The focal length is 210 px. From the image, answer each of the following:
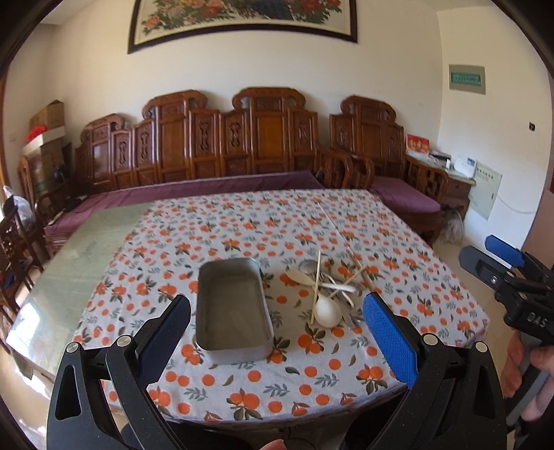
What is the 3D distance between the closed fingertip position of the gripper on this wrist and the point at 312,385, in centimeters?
25.0

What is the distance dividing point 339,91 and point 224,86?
0.871 metres

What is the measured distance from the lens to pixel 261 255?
21.45 inches

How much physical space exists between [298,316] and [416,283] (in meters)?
0.319

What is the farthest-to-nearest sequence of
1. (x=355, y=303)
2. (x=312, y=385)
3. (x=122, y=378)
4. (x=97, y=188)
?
(x=97, y=188) > (x=355, y=303) > (x=312, y=385) > (x=122, y=378)

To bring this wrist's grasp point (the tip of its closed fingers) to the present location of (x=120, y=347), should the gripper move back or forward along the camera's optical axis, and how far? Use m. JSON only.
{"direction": "back", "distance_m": 0.073}

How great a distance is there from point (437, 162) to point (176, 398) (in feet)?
7.157

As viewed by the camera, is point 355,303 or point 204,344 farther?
point 355,303

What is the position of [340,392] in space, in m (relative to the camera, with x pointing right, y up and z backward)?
(0.098, -0.244, -0.255)

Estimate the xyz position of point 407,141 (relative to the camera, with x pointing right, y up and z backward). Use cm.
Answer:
(116.2, 83.7, -149.8)

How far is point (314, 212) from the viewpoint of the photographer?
75.2cm

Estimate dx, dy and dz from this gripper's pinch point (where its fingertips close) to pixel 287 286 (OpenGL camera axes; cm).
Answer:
(2.4, -7.6, -32.4)

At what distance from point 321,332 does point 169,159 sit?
1.516 meters

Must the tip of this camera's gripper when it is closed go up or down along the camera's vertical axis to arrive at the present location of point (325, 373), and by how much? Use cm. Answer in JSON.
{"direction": "down", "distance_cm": 18.8}

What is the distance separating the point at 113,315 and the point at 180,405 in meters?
0.260

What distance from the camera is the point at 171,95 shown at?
116.9cm

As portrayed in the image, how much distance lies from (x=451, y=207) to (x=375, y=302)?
6.151ft

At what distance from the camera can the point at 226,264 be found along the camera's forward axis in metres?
0.448

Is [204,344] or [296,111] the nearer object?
[204,344]

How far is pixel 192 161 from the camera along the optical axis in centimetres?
138.2

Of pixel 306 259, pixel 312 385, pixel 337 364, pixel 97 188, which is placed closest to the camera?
pixel 312 385

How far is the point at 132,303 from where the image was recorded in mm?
381

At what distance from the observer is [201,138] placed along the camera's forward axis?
4.402ft

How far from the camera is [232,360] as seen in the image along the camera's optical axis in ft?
0.955

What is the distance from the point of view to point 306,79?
4.165 feet

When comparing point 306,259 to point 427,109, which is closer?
point 306,259

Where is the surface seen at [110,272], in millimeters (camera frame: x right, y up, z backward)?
(-462, -103, -453)
